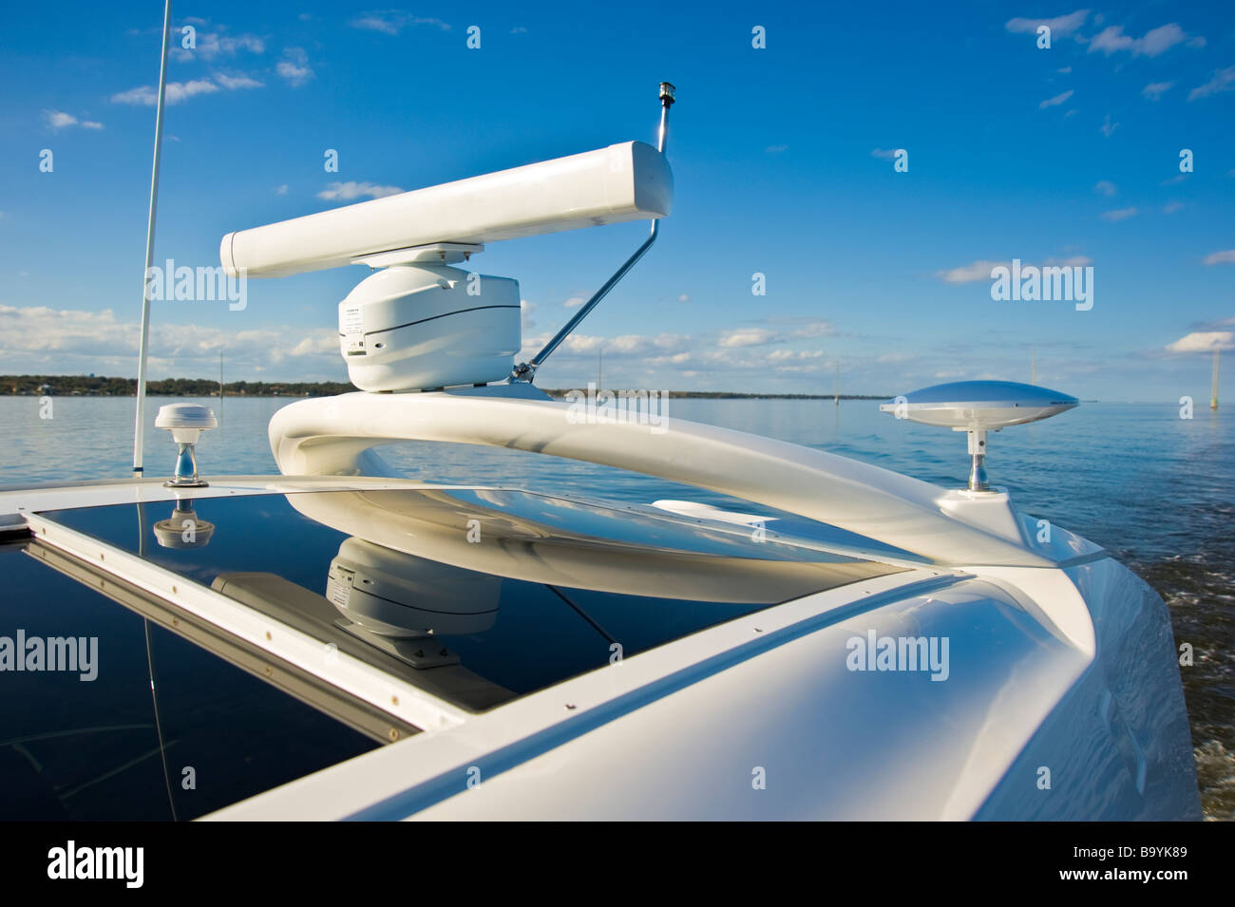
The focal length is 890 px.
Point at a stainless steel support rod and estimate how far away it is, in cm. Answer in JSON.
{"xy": [617, 276], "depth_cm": 199.1}
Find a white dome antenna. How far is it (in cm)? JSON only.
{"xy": [978, 411], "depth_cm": 149.7}
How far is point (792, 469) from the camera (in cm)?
151.3
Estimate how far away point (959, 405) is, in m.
1.50
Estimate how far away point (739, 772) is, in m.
0.85
